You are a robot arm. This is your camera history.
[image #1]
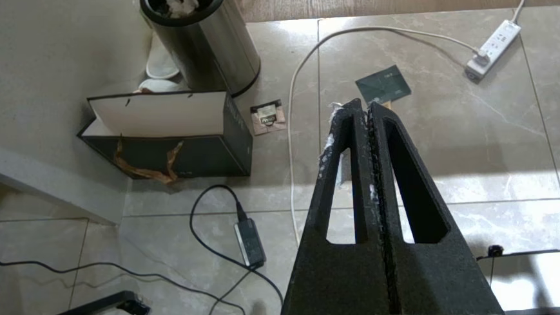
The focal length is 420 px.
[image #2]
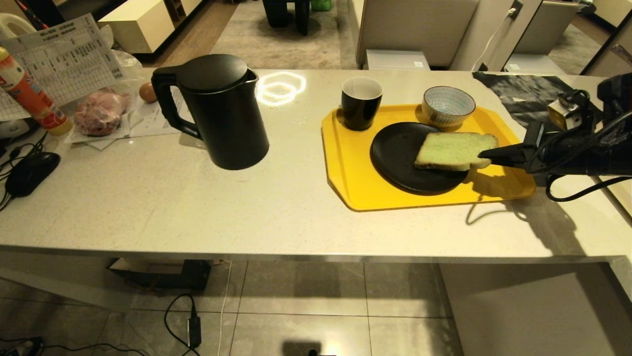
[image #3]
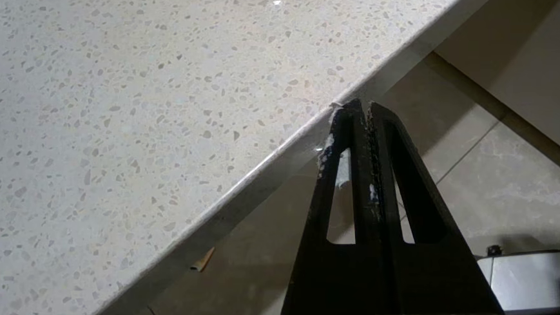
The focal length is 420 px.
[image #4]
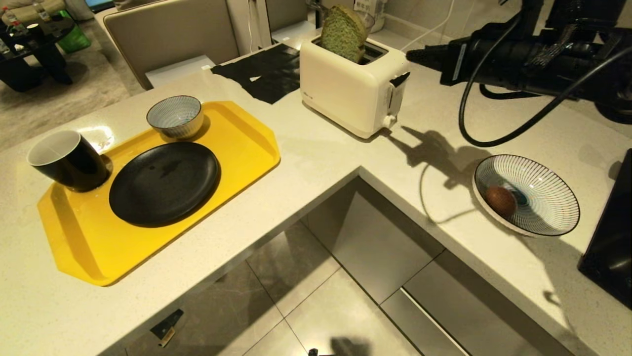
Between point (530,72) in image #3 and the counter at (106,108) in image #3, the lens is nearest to the counter at (106,108) in image #3.
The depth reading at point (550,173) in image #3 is 984 mm.
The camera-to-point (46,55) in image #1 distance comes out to 857 mm.
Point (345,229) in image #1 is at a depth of 1046 mm.
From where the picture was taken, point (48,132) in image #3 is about 236 mm away.
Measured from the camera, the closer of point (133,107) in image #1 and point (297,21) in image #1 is point (133,107) in image #1.
